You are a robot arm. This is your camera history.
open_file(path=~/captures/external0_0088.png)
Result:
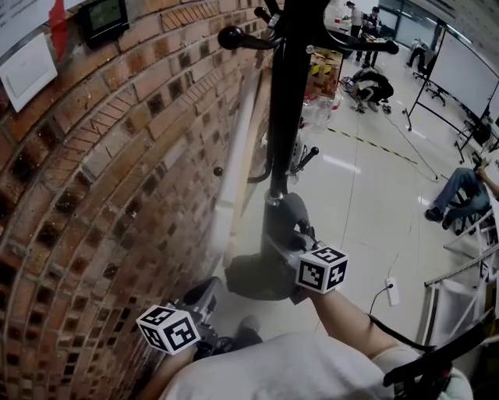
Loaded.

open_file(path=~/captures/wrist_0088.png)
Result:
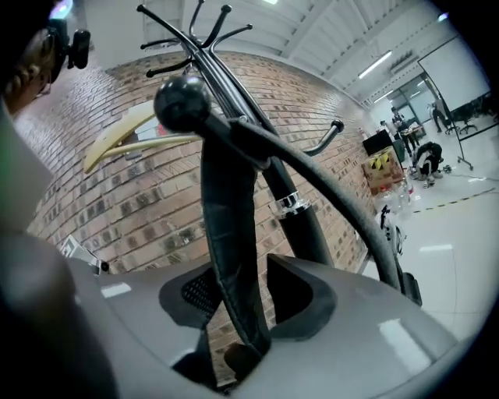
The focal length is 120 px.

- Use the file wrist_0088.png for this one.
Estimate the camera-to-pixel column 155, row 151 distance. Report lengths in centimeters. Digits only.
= 37.3
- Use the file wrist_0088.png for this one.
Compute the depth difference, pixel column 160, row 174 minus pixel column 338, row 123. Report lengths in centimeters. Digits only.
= 23.1
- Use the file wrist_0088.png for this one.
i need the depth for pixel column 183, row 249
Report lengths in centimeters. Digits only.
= 35.5
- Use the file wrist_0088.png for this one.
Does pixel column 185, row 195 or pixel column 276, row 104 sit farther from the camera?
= pixel column 276, row 104
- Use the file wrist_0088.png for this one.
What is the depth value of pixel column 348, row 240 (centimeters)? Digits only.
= 67.5
